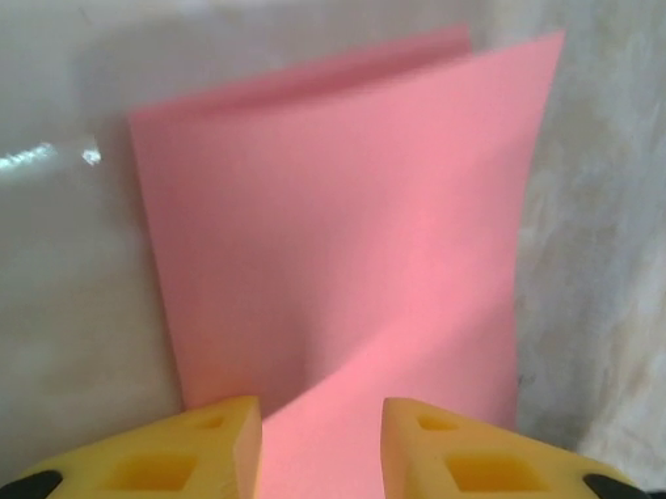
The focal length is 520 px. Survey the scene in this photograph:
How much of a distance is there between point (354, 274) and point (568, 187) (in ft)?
0.323

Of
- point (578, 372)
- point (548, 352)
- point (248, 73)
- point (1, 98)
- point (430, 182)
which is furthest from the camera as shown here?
point (578, 372)

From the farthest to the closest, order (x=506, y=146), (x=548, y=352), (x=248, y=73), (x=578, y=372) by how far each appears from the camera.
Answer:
(x=578, y=372) > (x=548, y=352) > (x=506, y=146) > (x=248, y=73)

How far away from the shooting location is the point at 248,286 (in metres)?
0.090

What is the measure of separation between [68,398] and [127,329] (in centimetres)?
1.2

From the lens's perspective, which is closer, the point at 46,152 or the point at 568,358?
the point at 46,152

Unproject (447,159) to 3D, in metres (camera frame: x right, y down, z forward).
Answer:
(0.027, -0.022, 0.123)

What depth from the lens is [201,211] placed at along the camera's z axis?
0.267ft

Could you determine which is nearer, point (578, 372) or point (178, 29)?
point (178, 29)

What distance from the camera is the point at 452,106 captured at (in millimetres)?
121

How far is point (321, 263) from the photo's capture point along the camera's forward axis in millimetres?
101

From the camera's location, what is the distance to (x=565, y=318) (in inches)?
7.26

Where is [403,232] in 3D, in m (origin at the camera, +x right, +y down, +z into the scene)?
(0.016, -0.004, 0.116)

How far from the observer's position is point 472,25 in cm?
12.2

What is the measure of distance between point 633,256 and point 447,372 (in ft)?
0.434

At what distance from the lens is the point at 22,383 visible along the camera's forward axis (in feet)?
0.223

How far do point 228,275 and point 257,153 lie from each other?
0.021m

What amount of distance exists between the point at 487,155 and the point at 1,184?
11.0 cm

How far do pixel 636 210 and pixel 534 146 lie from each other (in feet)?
0.308

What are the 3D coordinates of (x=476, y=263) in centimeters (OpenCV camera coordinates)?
(3.8, 0.4, 13.9)

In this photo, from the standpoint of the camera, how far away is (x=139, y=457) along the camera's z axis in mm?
70

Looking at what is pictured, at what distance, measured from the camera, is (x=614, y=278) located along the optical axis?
209 mm

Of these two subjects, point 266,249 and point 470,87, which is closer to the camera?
point 266,249
